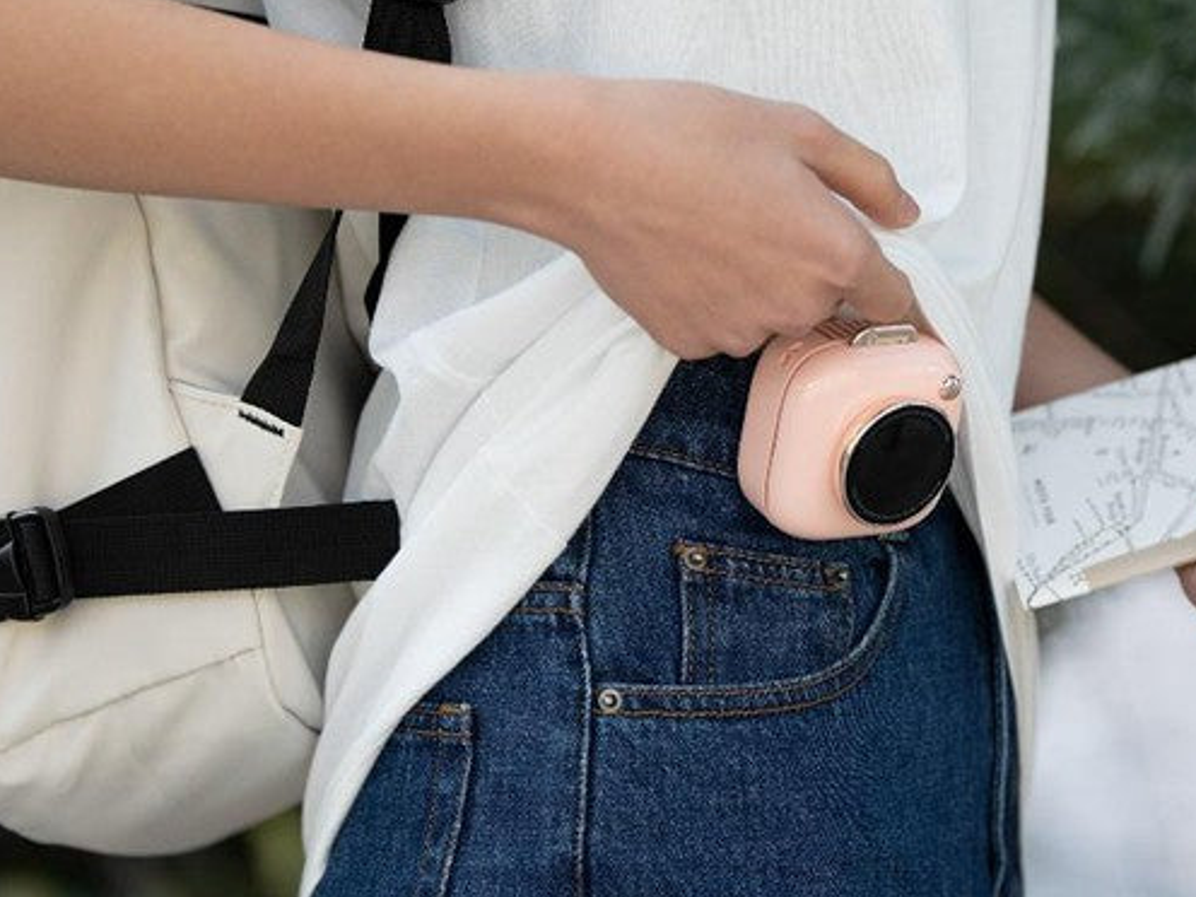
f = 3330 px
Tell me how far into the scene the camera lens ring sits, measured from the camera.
1155 mm.
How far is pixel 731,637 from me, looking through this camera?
1160 mm.
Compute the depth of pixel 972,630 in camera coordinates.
1273 mm.
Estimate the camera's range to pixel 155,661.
1221 mm.
